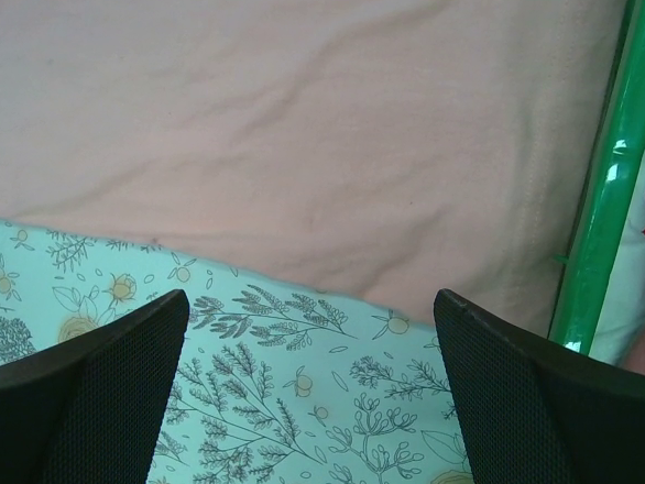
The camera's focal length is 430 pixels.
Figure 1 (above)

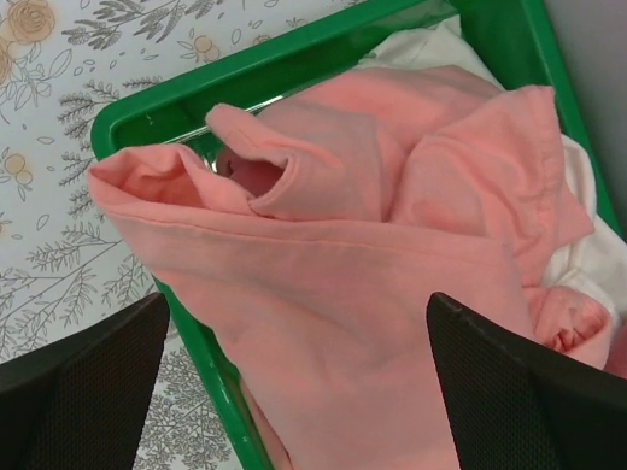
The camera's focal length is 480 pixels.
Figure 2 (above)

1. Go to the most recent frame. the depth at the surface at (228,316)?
197 mm
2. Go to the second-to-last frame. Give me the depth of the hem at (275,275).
251 mm
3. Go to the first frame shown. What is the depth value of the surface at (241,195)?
252 mm
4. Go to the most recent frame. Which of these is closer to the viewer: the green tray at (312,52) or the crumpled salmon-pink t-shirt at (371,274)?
the crumpled salmon-pink t-shirt
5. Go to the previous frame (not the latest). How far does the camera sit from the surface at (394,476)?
242 mm
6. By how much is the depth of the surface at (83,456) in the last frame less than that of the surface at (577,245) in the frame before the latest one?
68 mm
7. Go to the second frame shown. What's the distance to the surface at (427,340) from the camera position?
189 mm
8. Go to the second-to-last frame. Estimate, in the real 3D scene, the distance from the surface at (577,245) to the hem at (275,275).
153 mm
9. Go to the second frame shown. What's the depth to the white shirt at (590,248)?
257 mm
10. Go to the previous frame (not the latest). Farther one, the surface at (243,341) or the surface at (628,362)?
the surface at (243,341)
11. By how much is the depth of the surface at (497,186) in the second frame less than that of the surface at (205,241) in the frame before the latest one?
46 mm
